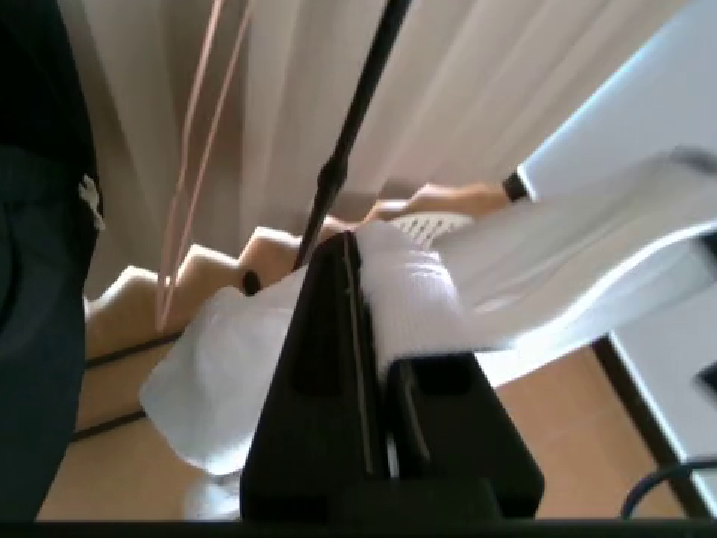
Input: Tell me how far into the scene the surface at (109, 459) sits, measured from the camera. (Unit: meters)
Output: 1.130
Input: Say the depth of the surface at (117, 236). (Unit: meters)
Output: 1.114
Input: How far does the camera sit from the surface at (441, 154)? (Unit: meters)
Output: 1.371
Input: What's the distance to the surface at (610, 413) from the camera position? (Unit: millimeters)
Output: 1476
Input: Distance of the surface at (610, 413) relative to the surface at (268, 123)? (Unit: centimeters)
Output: 127.4
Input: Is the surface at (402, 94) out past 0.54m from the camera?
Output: yes
